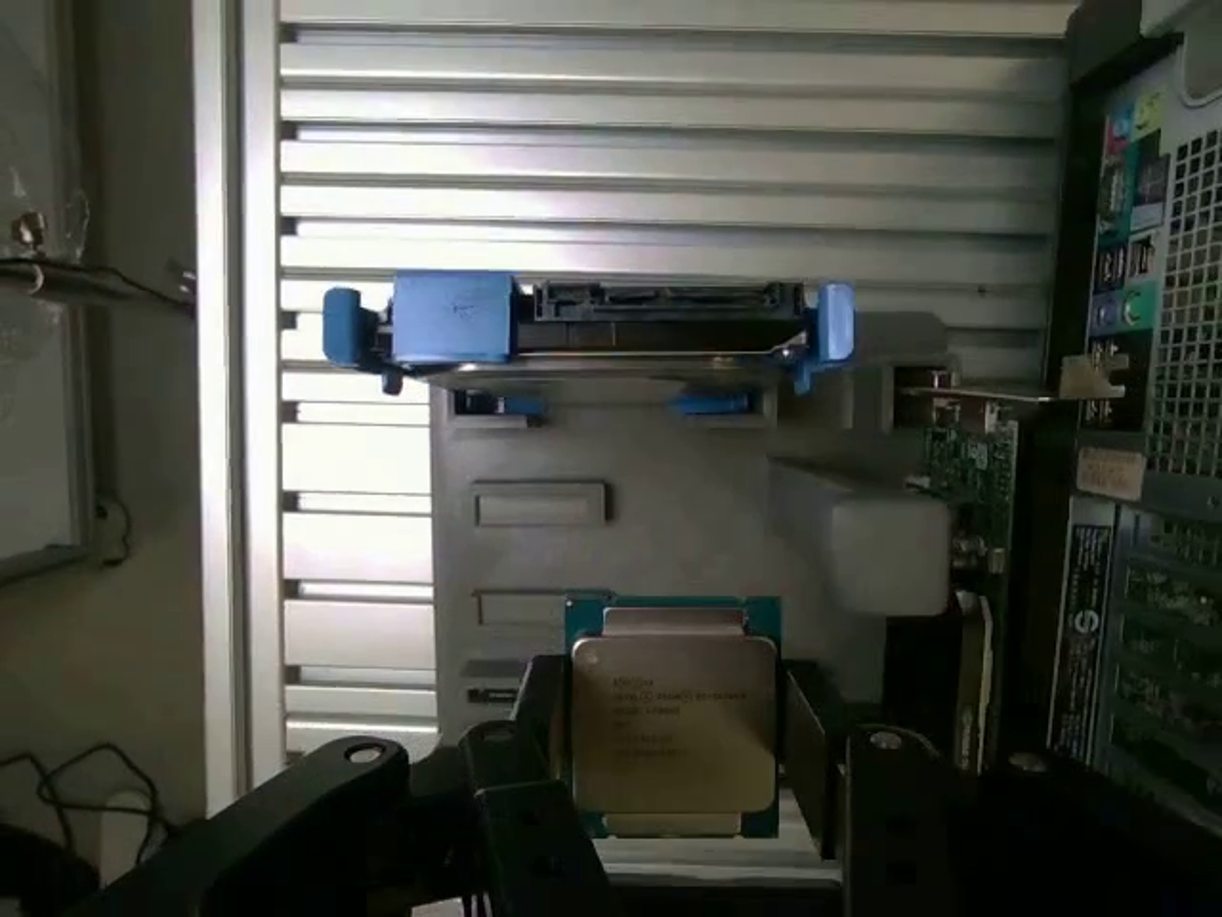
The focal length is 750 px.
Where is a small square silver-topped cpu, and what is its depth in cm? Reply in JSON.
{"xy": [673, 711], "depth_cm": 13.9}
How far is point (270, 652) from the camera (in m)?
0.337
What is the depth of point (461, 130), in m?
0.319
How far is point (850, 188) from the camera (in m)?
0.317
